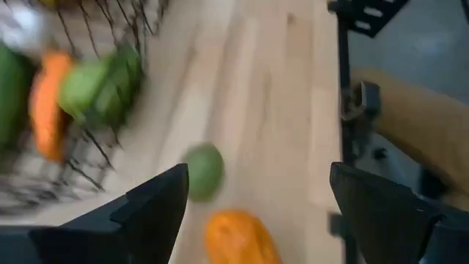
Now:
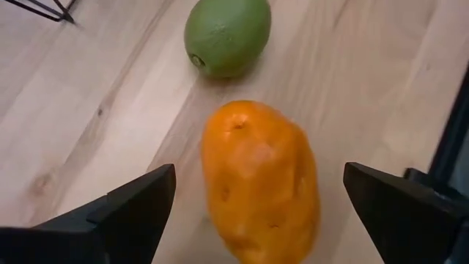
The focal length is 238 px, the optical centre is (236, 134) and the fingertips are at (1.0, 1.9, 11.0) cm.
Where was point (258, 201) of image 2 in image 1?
out of view
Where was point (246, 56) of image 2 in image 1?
[213, 183]
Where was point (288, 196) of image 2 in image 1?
[259, 261]
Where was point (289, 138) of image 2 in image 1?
[251, 227]
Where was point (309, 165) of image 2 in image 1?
[266, 237]
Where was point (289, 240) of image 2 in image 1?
out of view
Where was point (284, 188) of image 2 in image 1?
[256, 256]
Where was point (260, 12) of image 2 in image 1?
[212, 159]
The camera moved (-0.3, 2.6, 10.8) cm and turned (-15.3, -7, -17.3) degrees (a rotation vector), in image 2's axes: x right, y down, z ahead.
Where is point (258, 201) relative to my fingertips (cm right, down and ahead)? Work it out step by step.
In image 1: out of view, so can't triangulate
Depth ≈ 10.3 cm
Right of the camera = (x - centre x) * depth / focal length = (258 - 236) * 10.3 / 238 = 1.0 cm
Down from the camera = (y - centre y) * depth / focal length = (201 - 134) * 10.3 / 238 = 2.9 cm
From the fingertips = (right, down, depth) - fingertips = (1.0, 2.9, 10.3) - (1.0, 1.9, 11.0) = (0.0, 1.0, -0.7) cm
Is that point where the fingertips would close? yes
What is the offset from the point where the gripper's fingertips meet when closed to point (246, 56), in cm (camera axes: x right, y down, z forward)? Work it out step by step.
In image 1: (213, 183)
Lens distortion: small
Without the rotation = (213, 183) rotated by (15.3, 7, 17.3) degrees = (238, 115)
Disparity in y = 115 - 56 = 59 px
Pixels from centre = 115 - 134 = -19 px
Depth = (focal length * move down - pixels from centre * move ahead) / disparity = (238 * 2.6 - (-19) * 10.8) / 59 = (618.8 - (-205.2)) / 59 = 824 / 59 = 14.0 cm
Right of the camera = (x - centre x) * depth / focal length = (246 - 236) * 14.0 / 238 = 0.6 cm
Down from the camera = (y - centre y) * depth / focal length = (56 - 134) * 14.0 / 238 = -4.6 cm
From the fingertips = (right, down, depth) - fingertips = (0.6, -4.6, 14.0) - (1.0, 1.9, 11.0) = (-0.4, -6.5, 3.0) cm
Is that point where the fingertips would close? no
